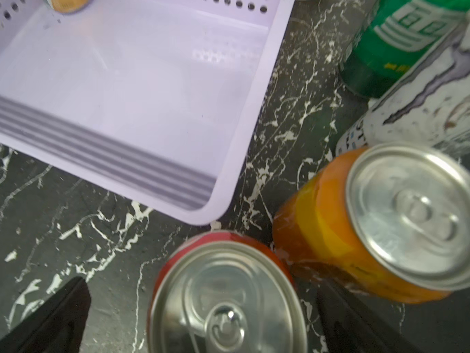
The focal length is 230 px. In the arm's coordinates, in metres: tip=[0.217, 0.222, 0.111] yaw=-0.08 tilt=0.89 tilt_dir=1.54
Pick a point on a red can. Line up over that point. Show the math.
Red can: pixel (226, 305)
Going straight down, the gripper lands at: (204, 288)
Gap right in the image ≈ 0.008 m
Gap up in the image ≈ -0.004 m
Image right, in the arm's axes = (cos(yaw), sin(yaw)) = (cos(-0.08), sin(-0.08)) = (0.997, -0.080)
Image up, in the arm's axes = (-sin(yaw), cos(yaw)) = (0.080, 0.997)
Move = gap right × image right + gap up × image up = 0.008 × (0.997, -0.080) + (-0.004) × (0.080, 0.997) = (0.008, -0.005) m
New position = tip + move = (0.217, 0.222) + (0.008, -0.005) = (0.225, 0.217) m
Distance to move = √(0.008² + (-0.005)²) = 0.009 m
Lined up before the move (within 0.02 m)? 0.009 < 0.02, so yes
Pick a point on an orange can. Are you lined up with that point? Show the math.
Orange can: pixel (382, 226)
Going straight down, the gripper lands at: (204, 288)
Gap right in the image ≈ 0.071 m
Gap up in the image ≈ 0.022 m
Image right, in the arm's axes = (cos(yaw), sin(yaw)) = (cos(-0.08), sin(-0.08)) = (0.997, -0.080)
Image up, in the arm's axes = (-sin(yaw), cos(yaw)) = (0.080, 0.997)
Move = gap right × image right + gap up × image up = 0.071 × (0.997, -0.080) + 0.022 × (0.080, 0.997) = (0.073, 0.016) m
New position = tip + move = (0.217, 0.222) + (0.073, 0.016) = (0.290, 0.238) m
Distance to move = √(0.073² + 0.016²) = 0.075 m
Lined up (within 0.02 m)? 0.075 ≥ 0.02, so no
